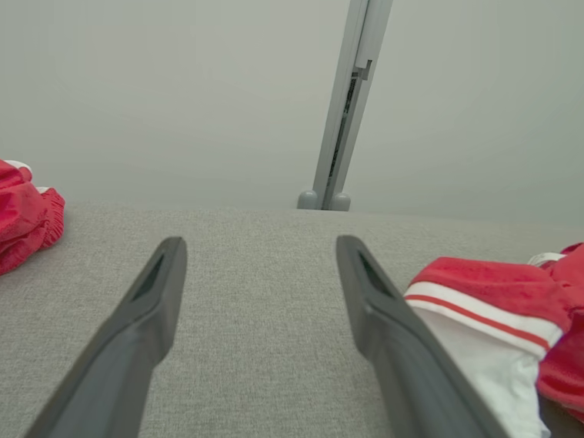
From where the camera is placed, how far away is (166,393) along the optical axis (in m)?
0.20

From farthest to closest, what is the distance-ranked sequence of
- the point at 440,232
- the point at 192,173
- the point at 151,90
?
the point at 192,173
the point at 151,90
the point at 440,232

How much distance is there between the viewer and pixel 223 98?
0.67 metres

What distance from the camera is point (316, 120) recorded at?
0.72 metres

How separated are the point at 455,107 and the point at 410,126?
0.09 metres

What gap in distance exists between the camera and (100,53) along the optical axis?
0.60 m

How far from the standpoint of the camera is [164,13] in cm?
58.8

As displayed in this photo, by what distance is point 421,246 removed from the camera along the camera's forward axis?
0.40 meters

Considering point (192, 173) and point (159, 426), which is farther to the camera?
point (192, 173)

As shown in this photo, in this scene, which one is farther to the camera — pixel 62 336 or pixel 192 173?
pixel 192 173

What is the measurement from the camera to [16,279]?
26.6 centimetres

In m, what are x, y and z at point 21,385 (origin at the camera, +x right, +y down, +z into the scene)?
(-0.149, 0.092, 0.196)

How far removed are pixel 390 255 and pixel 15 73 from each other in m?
0.66

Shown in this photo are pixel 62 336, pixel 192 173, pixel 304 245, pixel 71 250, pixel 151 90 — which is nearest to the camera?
pixel 62 336

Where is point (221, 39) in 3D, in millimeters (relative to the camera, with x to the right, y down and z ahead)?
(-116, -299, 621)

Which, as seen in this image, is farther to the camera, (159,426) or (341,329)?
(341,329)

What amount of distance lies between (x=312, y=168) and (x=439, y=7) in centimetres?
35.5

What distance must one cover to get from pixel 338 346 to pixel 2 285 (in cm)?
24.3

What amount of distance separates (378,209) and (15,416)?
752 millimetres

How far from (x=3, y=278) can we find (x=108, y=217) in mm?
118

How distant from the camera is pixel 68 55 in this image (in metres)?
0.59

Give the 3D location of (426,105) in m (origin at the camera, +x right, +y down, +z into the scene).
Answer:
(0.258, -0.217, 0.737)

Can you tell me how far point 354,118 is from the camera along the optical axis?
729mm
